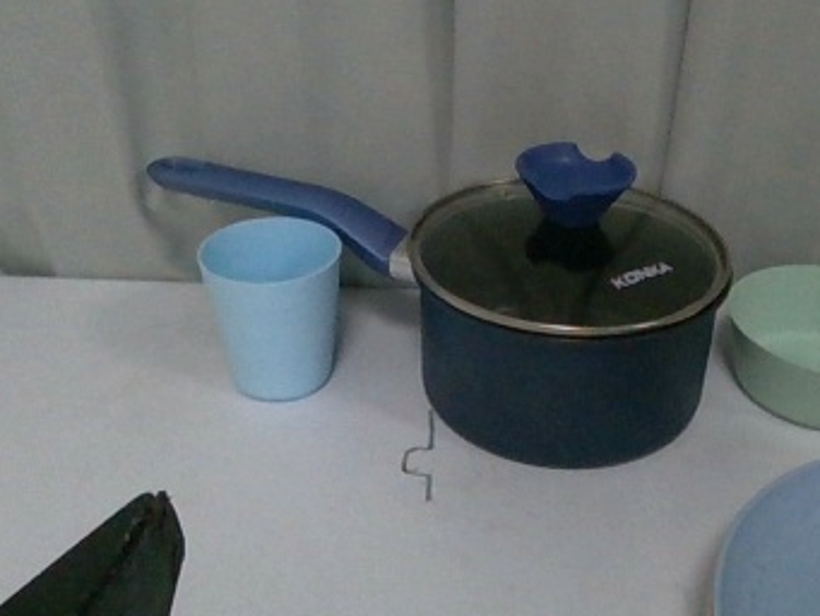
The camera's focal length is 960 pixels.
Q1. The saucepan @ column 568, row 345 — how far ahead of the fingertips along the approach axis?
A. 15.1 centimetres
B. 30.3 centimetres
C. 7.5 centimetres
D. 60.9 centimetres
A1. B

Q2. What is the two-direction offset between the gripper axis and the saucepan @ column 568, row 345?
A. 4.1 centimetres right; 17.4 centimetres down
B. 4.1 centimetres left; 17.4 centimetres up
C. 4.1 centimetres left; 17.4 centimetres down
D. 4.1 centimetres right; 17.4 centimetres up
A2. A

